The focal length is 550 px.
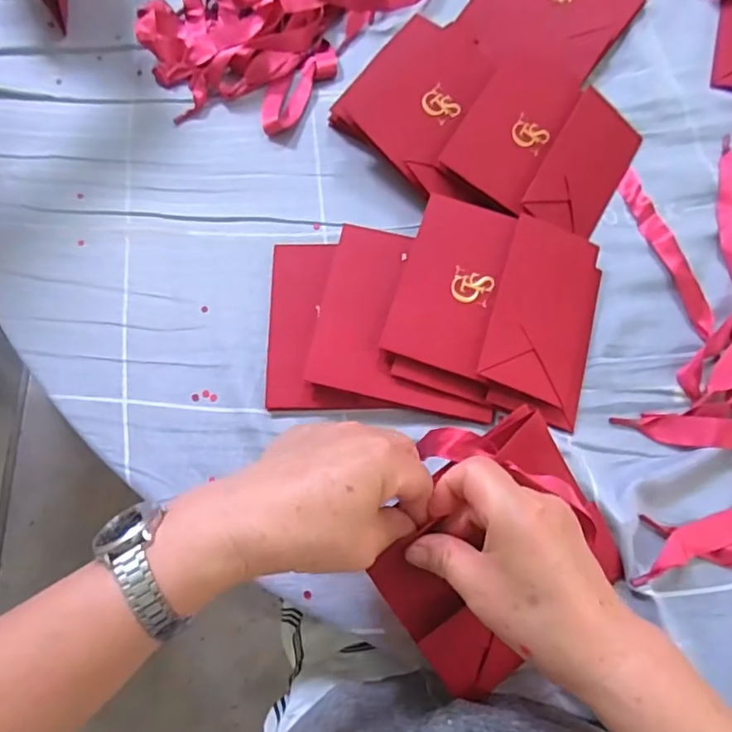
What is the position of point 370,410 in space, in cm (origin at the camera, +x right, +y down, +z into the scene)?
(0.3, 3.3, 41.0)

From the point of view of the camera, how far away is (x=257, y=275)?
0.450 m

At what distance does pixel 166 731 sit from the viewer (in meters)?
1.090

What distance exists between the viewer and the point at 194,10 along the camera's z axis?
1.807 feet

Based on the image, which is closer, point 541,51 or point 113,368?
point 113,368

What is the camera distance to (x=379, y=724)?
0.337 m

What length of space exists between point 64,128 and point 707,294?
57.9 centimetres

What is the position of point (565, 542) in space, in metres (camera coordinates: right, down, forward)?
(0.096, 0.085, 0.265)

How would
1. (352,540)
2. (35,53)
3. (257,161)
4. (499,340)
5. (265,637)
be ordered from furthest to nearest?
(265,637) → (35,53) → (257,161) → (499,340) → (352,540)

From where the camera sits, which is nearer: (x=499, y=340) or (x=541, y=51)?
(x=499, y=340)

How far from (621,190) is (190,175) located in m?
0.380

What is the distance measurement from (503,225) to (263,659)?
96.0 centimetres

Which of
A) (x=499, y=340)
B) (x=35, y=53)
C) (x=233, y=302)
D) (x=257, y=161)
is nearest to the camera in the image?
(x=499, y=340)

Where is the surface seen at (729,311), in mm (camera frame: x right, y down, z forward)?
(280, -42, 425)

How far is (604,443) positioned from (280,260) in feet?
0.943

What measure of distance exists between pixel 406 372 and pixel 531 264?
127mm

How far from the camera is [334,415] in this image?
41.6cm

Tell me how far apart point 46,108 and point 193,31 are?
15.9 centimetres

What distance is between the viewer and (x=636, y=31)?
0.534 meters

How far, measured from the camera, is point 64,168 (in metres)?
0.497

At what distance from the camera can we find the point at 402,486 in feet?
0.915

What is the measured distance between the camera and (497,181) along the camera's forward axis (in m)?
0.445
